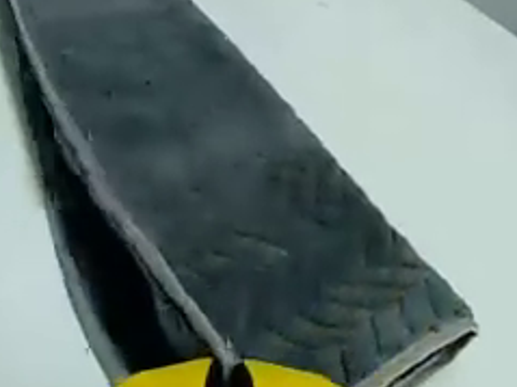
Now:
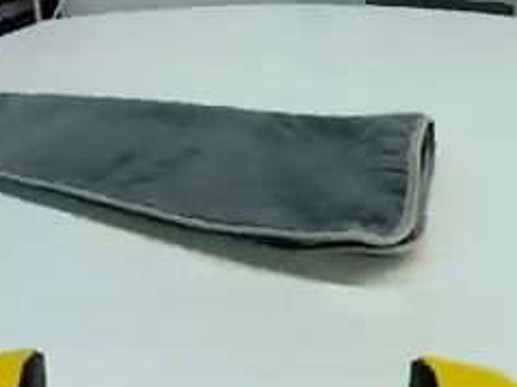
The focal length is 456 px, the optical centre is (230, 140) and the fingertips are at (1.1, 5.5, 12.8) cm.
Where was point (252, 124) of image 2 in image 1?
[282, 149]
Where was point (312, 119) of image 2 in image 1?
[352, 199]
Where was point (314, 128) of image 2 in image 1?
[339, 210]
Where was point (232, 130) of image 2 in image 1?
[253, 139]
